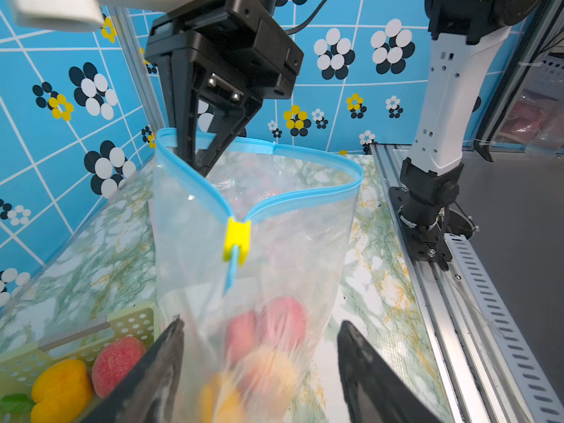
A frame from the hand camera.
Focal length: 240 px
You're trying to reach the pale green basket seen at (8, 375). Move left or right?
Left.
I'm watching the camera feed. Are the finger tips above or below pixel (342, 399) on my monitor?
Above.
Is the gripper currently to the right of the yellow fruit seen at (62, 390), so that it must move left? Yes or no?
Yes.
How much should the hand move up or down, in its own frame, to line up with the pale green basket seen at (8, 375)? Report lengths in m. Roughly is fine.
0.24 meters down.
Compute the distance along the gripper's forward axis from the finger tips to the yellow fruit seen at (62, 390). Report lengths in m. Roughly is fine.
0.10 meters.
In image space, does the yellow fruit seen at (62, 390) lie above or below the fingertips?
Below.
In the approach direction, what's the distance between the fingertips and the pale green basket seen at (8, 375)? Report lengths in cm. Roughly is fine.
11 centimeters.
